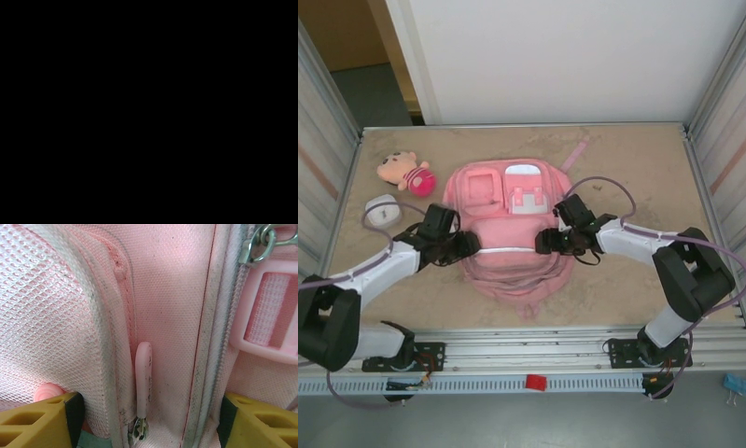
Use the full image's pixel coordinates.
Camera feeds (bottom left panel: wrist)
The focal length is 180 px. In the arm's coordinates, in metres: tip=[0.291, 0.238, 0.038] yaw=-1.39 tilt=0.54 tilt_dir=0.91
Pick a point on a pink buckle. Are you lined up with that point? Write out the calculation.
Pink buckle: at (272, 317)
Spot straight below the gripper: (149, 401)
Error right in the image: about 0.051 m
Error up in the image: about 0.041 m
Image right, in the arm's axes = (cos(yaw), sin(yaw)) = (cos(-1.39), sin(-1.39)) = (0.180, -0.984)
Image up, in the arm's axes = (-sin(yaw), cos(yaw)) = (0.984, 0.180)
Move = error right * image right + error up * image up = 0.051 * (0.180, -0.984) + 0.041 * (0.984, 0.180) = (0.050, -0.043) m
Target = tip + move = (0.291, 0.238) + (0.050, -0.043) = (0.341, 0.195) m
Length of the move = sqrt(0.050^2 + (-0.043)^2) = 0.066 m
Lined up (within 0.02 m)? 0.066 >= 0.02, so no
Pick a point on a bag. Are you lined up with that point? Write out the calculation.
Bag: at (176, 293)
Spot straight below the gripper: (149, 401)
Error right in the image: about 0.015 m
Error up in the image: about 0.052 m
Image right, in the arm's axes = (cos(yaw), sin(yaw)) = (cos(-1.39), sin(-1.39)) = (0.180, -0.984)
Image up, in the arm's axes = (-sin(yaw), cos(yaw)) = (0.984, 0.180)
Move = error right * image right + error up * image up = 0.015 * (0.180, -0.984) + 0.052 * (0.984, 0.180) = (0.054, -0.005) m
Target = tip + move = (0.291, 0.238) + (0.054, -0.005) = (0.345, 0.233) m
Length of the move = sqrt(0.054^2 + (-0.005)^2) = 0.054 m
Lined up (within 0.02 m)? 0.054 >= 0.02, so no
